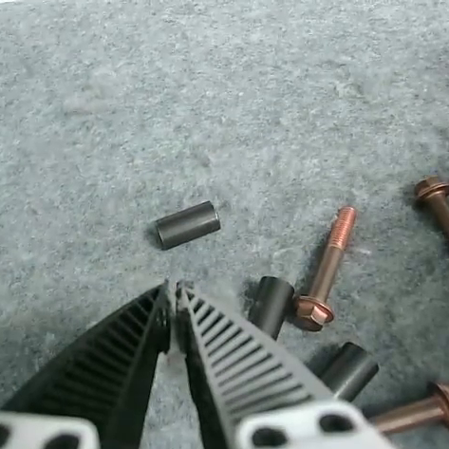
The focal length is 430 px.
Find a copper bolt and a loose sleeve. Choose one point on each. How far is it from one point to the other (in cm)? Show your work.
Copper bolt: at (328, 255), depth ~ 21.7 cm
Loose sleeve: at (187, 225), depth ~ 22.7 cm
Difference in the image plane ~ 7.3 cm
Depth difference = 22.7 - 21.7 = 1.0 cm
Straight-line distance = sqrt(difference in the image plane**2 + depth difference**2) = sqrt(7.3**2 + 1.0**2) = 7.4 cm
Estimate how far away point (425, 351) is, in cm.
19.4
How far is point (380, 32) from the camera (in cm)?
31.7
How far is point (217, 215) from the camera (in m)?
0.24
